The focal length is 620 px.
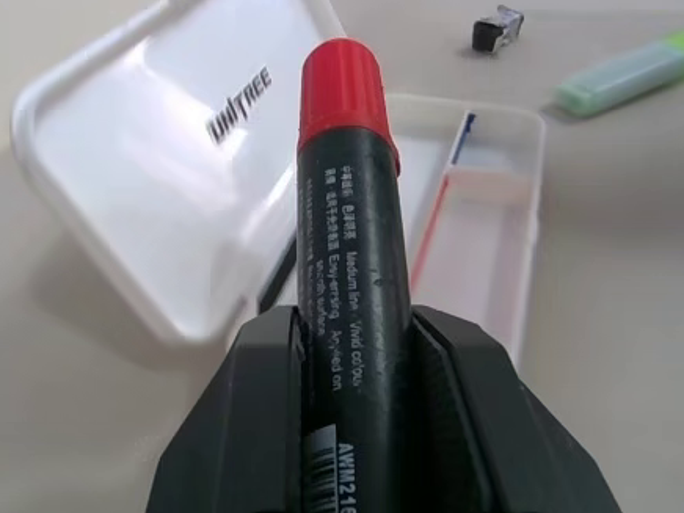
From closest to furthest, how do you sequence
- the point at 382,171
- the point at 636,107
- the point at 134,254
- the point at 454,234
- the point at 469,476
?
the point at 469,476, the point at 382,171, the point at 134,254, the point at 454,234, the point at 636,107

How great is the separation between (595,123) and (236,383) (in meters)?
0.312

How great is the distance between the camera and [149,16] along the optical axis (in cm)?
20.5

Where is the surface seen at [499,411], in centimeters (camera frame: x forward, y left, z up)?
(6.6, -1.7, -1.7)

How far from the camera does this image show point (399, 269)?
99 mm

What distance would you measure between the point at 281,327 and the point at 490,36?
1.167 feet

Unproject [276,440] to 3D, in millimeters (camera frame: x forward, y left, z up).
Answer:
(62, 7, -19)

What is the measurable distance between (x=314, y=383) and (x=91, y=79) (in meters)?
0.144

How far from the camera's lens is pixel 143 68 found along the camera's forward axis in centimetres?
20.3

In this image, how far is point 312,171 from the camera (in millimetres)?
114

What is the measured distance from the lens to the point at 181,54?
0.714 ft

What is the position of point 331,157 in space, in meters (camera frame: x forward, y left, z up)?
(0.113, 0.002, 0.018)

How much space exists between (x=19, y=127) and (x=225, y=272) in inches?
3.40

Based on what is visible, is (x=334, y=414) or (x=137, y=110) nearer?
(x=334, y=414)

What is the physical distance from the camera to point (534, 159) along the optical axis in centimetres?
30.2

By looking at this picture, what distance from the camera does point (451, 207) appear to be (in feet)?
0.904

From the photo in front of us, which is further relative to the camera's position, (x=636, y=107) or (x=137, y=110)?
(x=636, y=107)

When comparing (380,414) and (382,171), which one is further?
(382,171)

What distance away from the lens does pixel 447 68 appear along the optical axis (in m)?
0.387

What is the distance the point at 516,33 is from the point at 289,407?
1.328 feet

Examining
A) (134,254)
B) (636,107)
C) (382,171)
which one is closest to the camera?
(382,171)

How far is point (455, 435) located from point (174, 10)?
19.6 centimetres

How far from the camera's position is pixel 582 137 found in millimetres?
323
